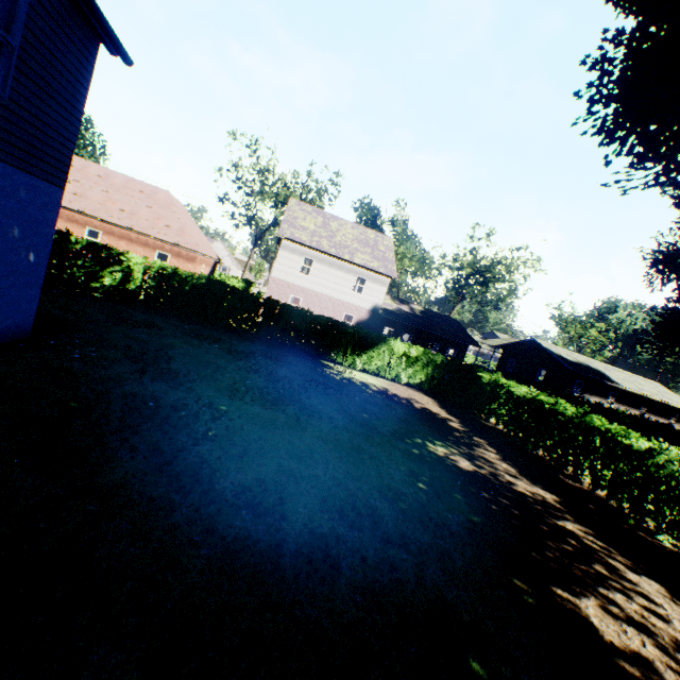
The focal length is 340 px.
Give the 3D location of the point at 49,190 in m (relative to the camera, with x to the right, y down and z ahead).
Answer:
(-6.16, -3.16, 7.21)

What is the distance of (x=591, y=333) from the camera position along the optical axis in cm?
7806

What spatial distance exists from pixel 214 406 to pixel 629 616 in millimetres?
8049

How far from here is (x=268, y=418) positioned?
7.98 m

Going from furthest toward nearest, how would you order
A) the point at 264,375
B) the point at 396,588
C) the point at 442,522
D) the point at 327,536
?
the point at 264,375, the point at 442,522, the point at 327,536, the point at 396,588

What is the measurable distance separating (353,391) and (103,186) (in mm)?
28757

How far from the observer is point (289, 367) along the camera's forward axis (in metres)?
13.9

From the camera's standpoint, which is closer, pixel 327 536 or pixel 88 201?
pixel 327 536

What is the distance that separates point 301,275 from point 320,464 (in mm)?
24398

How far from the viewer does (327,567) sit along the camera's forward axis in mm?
4094

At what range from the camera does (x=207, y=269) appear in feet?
106

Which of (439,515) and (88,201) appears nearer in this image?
(439,515)

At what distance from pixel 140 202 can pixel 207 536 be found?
3192cm

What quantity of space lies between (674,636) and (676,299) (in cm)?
3550

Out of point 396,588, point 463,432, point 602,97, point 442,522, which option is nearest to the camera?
point 396,588

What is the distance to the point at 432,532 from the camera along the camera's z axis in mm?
5566

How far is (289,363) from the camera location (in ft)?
47.4

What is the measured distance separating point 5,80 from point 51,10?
1.63 meters

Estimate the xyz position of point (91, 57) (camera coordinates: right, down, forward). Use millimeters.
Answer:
(-5285, -6009, 7242)

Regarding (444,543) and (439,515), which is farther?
(439,515)

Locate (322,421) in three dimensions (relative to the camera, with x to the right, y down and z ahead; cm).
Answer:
(-46, 214, 896)

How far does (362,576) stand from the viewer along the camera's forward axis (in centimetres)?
415

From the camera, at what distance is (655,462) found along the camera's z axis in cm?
841
